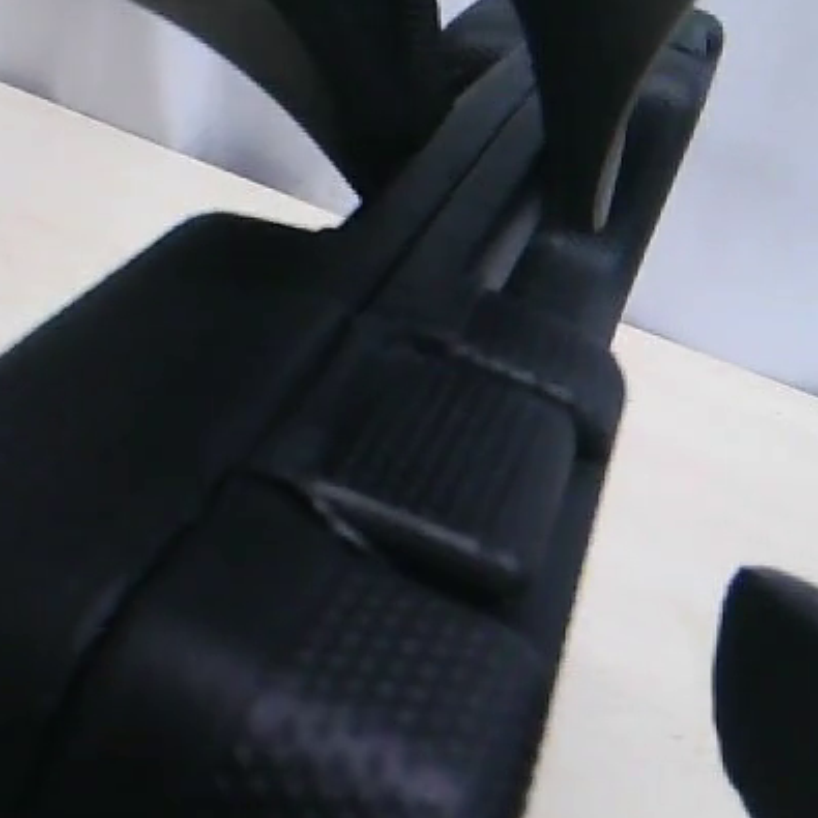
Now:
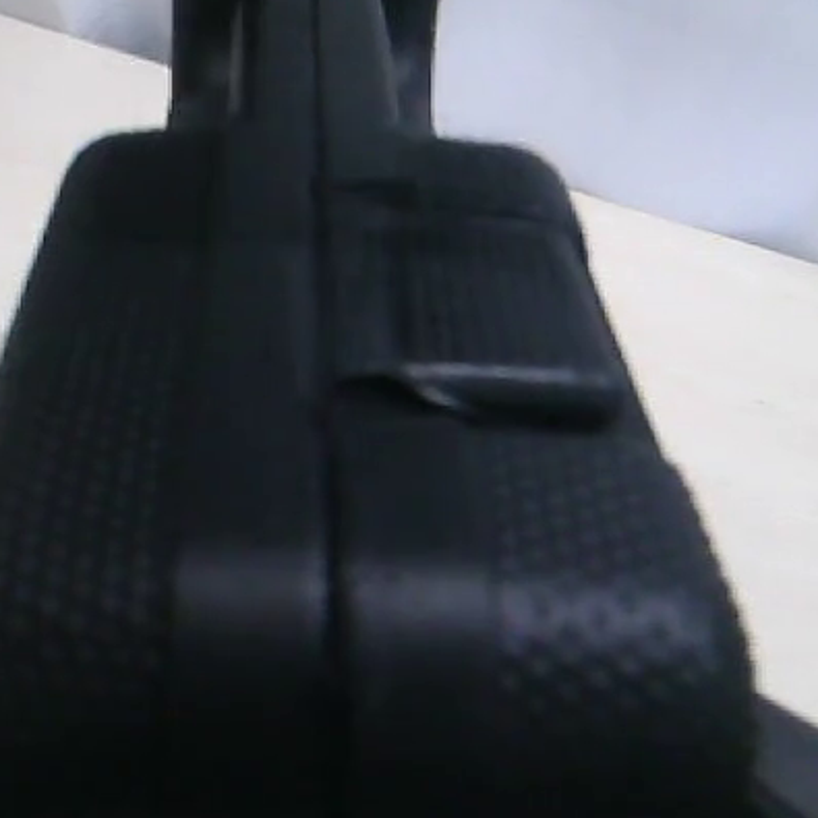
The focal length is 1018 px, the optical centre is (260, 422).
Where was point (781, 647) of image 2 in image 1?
out of view
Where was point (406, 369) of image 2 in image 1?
moved
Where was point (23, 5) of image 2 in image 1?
[132, 119]
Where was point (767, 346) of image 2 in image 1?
out of view
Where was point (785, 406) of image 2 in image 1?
out of view
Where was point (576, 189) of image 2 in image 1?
[645, 330]
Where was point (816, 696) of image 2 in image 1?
out of view
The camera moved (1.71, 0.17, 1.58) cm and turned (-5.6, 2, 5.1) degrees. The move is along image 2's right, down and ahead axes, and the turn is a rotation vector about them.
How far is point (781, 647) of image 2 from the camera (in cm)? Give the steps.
In image 1: out of view, so can't triangulate
Depth ≈ 40.9 cm
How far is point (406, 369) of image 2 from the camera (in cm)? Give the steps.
In image 1: it moved, so can't triangulate
Depth ≈ 7.0 cm
